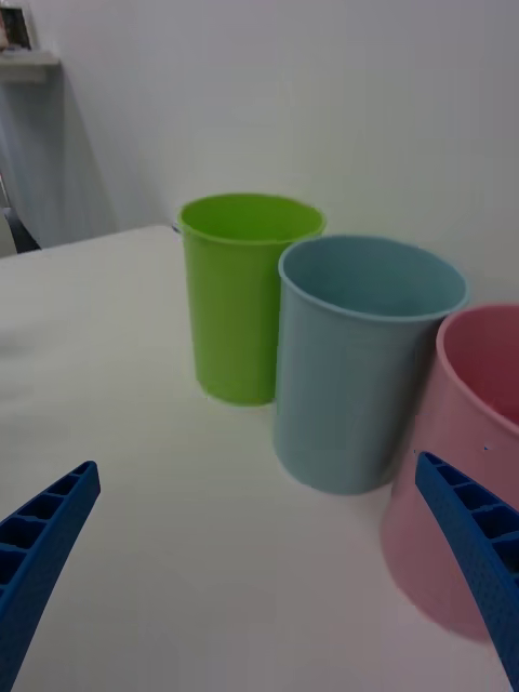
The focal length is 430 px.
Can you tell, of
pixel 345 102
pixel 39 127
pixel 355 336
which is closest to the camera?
pixel 355 336

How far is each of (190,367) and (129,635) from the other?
339mm

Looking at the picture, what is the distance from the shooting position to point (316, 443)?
1.362 feet

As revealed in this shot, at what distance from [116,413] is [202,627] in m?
0.271

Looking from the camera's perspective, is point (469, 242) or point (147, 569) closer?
point (147, 569)

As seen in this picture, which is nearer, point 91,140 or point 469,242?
point 469,242

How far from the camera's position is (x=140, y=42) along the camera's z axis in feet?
2.919

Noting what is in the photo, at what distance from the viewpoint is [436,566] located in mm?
321

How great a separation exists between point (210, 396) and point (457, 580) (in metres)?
0.342

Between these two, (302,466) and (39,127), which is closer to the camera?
(302,466)

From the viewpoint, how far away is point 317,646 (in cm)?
33.2

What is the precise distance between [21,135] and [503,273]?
2325mm

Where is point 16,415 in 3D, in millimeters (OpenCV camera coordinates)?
(-291, 81, 516)

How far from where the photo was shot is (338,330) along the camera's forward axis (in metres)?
0.330

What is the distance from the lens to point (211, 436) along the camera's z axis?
505mm

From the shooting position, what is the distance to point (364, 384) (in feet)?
1.162

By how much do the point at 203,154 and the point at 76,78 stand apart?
72.4cm

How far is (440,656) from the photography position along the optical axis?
33.0 centimetres

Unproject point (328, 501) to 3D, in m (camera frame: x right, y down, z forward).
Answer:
(0.076, 0.157, 0.440)

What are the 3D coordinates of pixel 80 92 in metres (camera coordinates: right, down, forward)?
(-0.516, -0.761, 1.243)

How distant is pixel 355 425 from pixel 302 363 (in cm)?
7.5

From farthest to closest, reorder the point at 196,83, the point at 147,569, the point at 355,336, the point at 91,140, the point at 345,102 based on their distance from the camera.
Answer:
the point at 91,140 → the point at 196,83 → the point at 345,102 → the point at 147,569 → the point at 355,336

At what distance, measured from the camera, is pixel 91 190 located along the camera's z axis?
1459mm
